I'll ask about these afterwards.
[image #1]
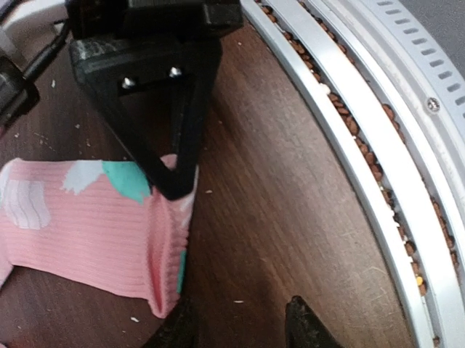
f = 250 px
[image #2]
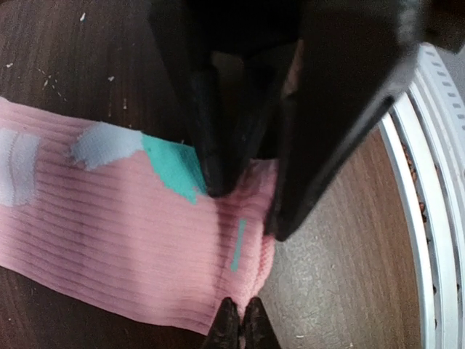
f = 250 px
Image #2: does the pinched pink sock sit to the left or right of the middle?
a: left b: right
a
